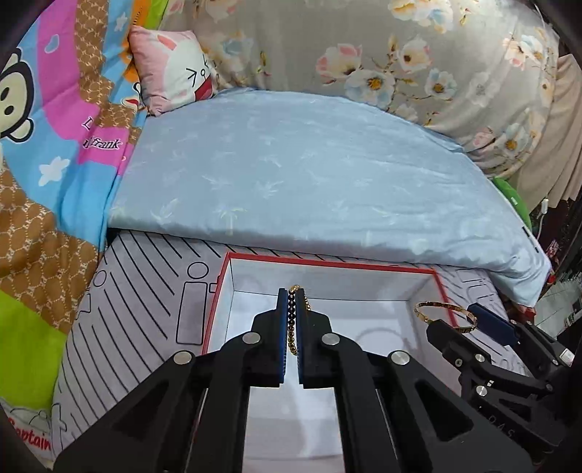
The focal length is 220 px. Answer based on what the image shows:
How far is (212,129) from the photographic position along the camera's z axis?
0.46m

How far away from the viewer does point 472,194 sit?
507 mm

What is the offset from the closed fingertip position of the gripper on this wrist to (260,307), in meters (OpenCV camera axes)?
(-0.032, 0.041, 0.099)

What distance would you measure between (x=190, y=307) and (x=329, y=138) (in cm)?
48.7

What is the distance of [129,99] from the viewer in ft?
1.27

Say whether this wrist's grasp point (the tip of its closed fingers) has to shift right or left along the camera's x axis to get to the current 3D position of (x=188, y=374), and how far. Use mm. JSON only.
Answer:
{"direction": "left", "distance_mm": 30}

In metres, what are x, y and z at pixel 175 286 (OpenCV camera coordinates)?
(-0.132, 0.058, 0.226)

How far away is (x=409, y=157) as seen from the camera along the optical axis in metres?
0.56

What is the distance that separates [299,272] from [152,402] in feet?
0.59

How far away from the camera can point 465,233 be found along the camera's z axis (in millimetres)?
339

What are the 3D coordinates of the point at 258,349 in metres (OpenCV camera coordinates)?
(-0.011, 0.040, 0.071)

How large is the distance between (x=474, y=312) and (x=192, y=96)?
0.89m

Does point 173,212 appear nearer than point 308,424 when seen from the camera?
No

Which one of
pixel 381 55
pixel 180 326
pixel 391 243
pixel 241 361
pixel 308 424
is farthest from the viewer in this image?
pixel 381 55

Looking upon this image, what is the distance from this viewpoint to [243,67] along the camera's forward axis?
28.34 inches

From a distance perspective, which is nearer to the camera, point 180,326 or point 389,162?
point 180,326

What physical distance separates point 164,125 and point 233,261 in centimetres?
49.5

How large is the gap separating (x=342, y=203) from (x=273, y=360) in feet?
0.94

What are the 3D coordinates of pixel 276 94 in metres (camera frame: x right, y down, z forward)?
(-0.059, -0.557, 0.751)

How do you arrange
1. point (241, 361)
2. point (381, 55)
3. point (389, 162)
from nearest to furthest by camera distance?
1. point (241, 361)
2. point (389, 162)
3. point (381, 55)

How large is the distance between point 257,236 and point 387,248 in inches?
6.69

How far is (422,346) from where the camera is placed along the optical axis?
20.6 centimetres

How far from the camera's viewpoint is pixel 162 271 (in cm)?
23.5

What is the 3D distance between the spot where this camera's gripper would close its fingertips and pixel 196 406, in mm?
88

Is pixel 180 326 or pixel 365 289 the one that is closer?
pixel 180 326

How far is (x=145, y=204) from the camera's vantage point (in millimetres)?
259

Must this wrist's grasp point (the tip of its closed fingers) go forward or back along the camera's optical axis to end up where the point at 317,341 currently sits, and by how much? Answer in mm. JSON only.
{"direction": "back", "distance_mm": 56}
